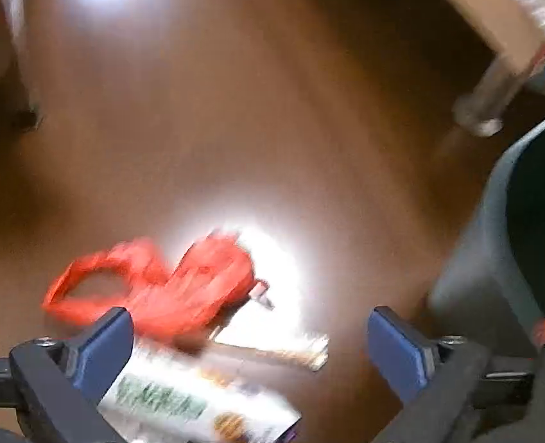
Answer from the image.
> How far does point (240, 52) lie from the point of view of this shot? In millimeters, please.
622 millimeters or so.
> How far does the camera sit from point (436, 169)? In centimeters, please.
Somewhere near 58.1 centimeters.
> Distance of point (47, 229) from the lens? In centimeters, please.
Maybe 45.6 centimeters.
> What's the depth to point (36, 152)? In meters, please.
0.497 meters or so.
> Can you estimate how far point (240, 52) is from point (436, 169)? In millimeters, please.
It's about 302 millimeters.
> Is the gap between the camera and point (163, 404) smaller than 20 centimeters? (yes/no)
no
